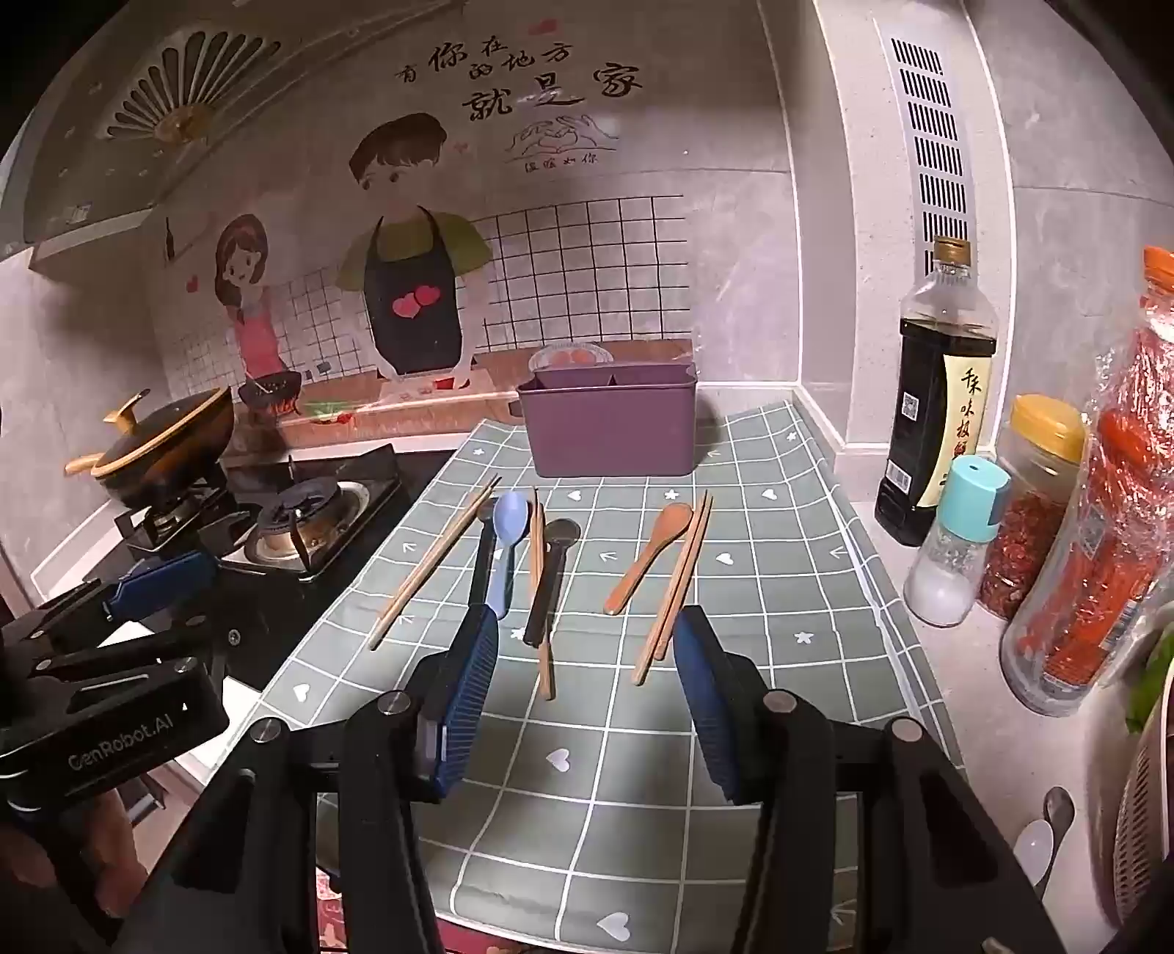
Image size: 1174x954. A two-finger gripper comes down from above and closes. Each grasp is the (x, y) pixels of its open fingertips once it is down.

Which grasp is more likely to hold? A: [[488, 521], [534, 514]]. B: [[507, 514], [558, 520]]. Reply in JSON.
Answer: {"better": "A", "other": "finger_hits_object"}

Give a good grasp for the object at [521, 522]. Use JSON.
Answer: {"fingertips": [[485, 520], [538, 516]]}

